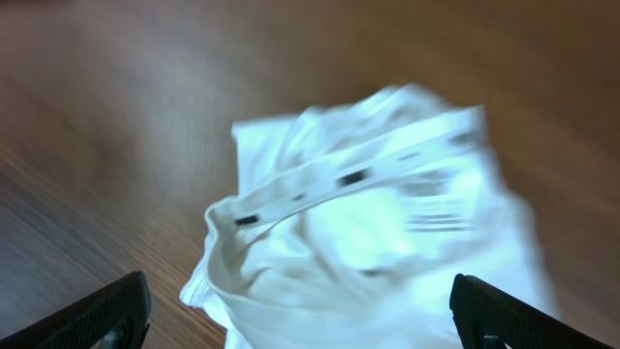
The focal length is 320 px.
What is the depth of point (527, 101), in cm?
21.6
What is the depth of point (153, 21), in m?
0.236
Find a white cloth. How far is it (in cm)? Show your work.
Position in the image: (373, 211)
Endpoints: (194, 272), (514, 195)
Apparent span = √((514 − 194)² + (272 − 195)²) = 329 px
Real span ≈ 21.5 cm
Distance = focal length × real span ÷ apparent span = 320 × 21.5 ÷ 329 = 20.9 cm
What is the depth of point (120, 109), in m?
0.224
